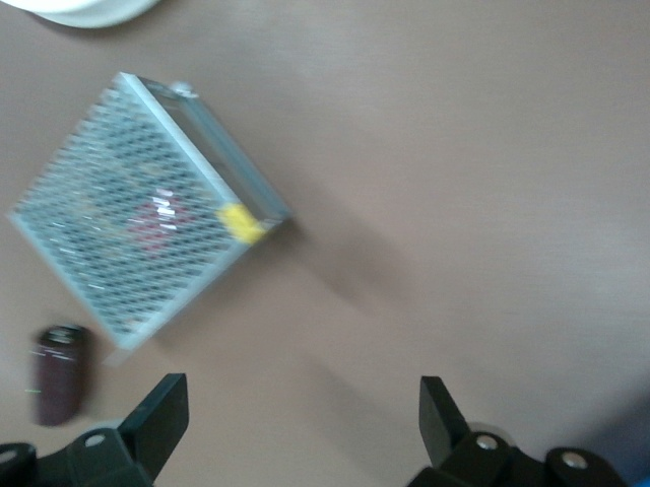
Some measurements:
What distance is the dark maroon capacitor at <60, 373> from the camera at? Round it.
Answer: 25 centimeters.
